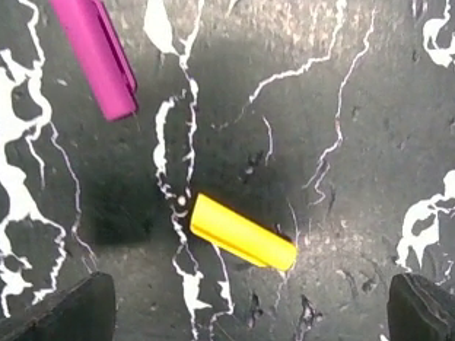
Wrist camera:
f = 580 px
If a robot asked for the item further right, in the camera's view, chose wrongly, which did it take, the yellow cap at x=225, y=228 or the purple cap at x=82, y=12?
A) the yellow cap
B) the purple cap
B
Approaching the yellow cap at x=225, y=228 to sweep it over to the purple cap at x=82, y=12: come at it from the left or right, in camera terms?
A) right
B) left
A
